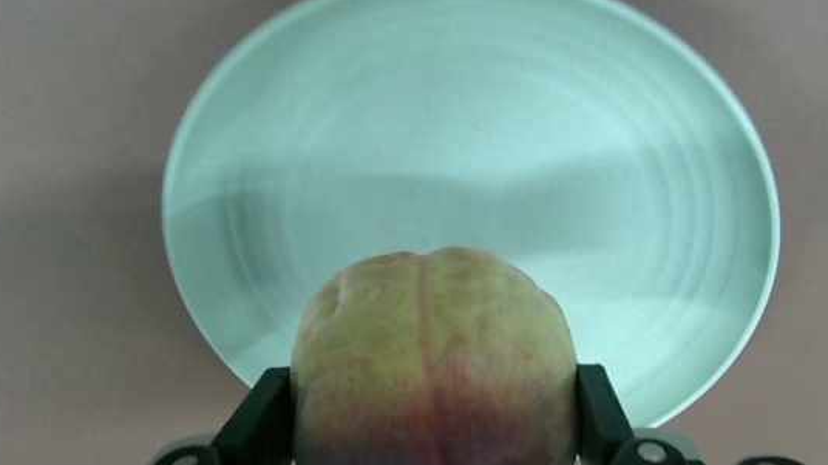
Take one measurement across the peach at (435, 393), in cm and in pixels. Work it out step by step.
Real size: about 6.3 cm
Endpoints: (294, 393), (573, 393)
Size in the image = 573 - 294 = 279 px
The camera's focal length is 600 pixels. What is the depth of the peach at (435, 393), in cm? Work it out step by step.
Distance from the camera = focal length * real size / size in the image = 600 * 6.3 / 279 = 13.5 cm
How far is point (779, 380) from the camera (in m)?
0.279
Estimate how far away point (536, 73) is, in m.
0.209
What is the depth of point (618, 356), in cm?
26.0
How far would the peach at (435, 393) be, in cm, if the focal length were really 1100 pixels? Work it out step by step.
Distance from the camera = focal length * real size / size in the image = 1100 * 6.3 / 279 = 24.8 cm
